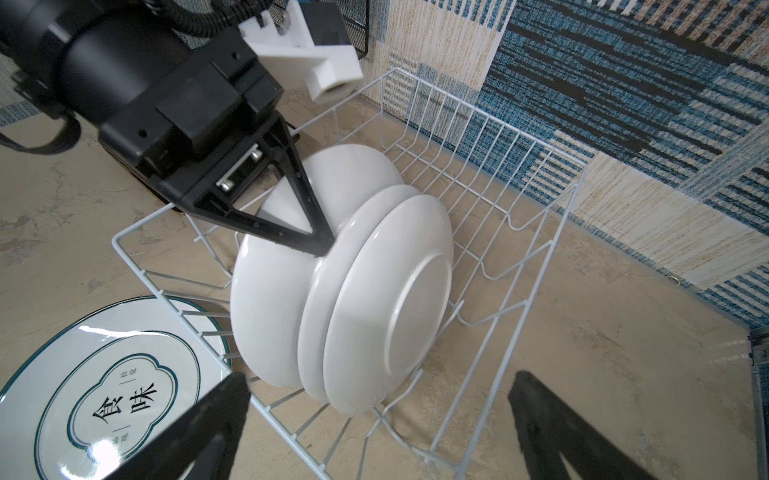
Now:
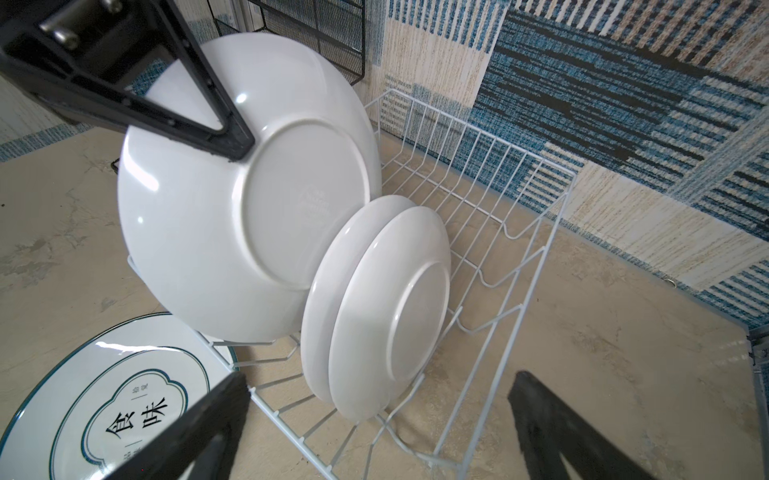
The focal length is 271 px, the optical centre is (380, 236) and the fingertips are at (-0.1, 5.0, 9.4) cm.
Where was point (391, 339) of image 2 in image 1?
[390, 334]
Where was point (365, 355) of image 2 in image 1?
[361, 351]
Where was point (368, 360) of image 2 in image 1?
[365, 356]
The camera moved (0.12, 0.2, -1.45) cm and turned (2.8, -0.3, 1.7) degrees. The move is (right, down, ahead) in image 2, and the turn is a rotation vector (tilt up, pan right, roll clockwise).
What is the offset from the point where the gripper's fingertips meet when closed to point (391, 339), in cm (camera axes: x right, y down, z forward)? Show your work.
Match in image 1: (390, 334)
Lens distortion: small
Without the rotation = (390, 334) rotated by (-2.8, 0.3, -1.7) degrees = (395, 349)
Disparity in y = 349 - 339 = 10 px
Pixels from centre = 349 - 236 = 113 px
Depth = (focal length * move down - pixels from centre * move ahead) / disparity = (271 * 0.2 - 113 * (-1.45)) / 10 = (54.2 - (-163.85)) / 10 = 218.05 / 10 = 21.8 cm
Right of the camera: about 0.9 cm
Down from the camera: about 7.8 cm
From the fingertips = (right, down, depth) - fingertips = (0.9, 7.8, 21.8) - (-0.1, 5.0, 9.4) = (1.0, 2.8, 12.4) cm
Would the fingertips close on that exact spot? no
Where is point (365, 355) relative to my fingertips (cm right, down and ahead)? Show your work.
Match in image 1: (361, 351)
Lens distortion: small
Without the rotation = (361, 351) rotated by (-2.8, 0.3, -1.7) degrees = (366, 367)
Disparity in y = 367 - 355 = 12 px
Pixels from centre = 367 - 236 = 131 px
Depth = (focal length * move down - pixels from centre * move ahead) / disparity = (271 * 0.2 - 131 * (-1.45)) / 12 = (54.2 - (-189.95)) / 12 = 244.15 / 12 = 20.3 cm
Right of the camera: about -1.1 cm
Down from the camera: about 8.4 cm
From the fingertips = (right, down, depth) - fingertips = (-1.1, 8.4, 20.3) - (-0.1, 5.0, 9.4) = (-1.0, 3.4, 10.9) cm
Would the fingertips close on that exact spot? no
